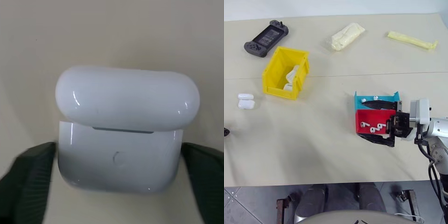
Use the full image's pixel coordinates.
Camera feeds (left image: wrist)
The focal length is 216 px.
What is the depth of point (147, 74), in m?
0.08
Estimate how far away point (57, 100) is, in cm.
7.9
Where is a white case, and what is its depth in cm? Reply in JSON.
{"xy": [127, 98], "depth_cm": 7.3}
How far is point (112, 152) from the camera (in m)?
0.09
